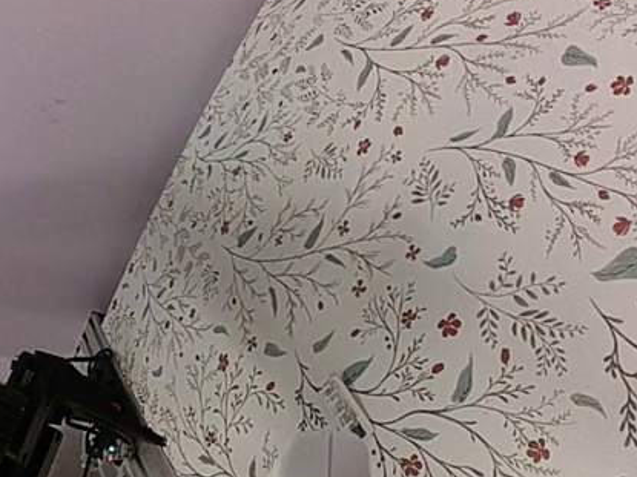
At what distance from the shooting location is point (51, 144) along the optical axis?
0.71 m

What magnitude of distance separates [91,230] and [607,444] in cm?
76.2

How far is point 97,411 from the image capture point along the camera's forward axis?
288 millimetres

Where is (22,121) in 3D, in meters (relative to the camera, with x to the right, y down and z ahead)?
(-0.434, -0.173, 0.673)

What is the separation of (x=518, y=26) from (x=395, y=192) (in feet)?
0.56

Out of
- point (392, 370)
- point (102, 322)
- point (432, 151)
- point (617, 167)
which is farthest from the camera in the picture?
point (102, 322)

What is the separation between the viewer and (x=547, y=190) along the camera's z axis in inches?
12.53

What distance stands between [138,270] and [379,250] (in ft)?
1.50

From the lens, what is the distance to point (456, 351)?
326 millimetres

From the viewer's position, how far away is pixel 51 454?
293mm

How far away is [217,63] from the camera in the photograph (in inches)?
32.05

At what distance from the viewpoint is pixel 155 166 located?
810mm

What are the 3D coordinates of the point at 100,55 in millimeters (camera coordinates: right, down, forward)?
(-326, -276, 709)

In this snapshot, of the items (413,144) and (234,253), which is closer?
(413,144)

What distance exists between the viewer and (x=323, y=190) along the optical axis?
48.9cm

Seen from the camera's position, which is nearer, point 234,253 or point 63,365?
point 63,365

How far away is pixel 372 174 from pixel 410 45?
137mm

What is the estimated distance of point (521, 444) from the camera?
270mm

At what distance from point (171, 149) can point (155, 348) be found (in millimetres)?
344

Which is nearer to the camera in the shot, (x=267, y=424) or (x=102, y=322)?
(x=267, y=424)

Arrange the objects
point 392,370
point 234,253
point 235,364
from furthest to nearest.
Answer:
1. point 234,253
2. point 235,364
3. point 392,370

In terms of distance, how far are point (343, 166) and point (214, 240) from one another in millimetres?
202

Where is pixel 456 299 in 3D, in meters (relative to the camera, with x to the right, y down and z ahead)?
(0.093, 0.041, 0.341)
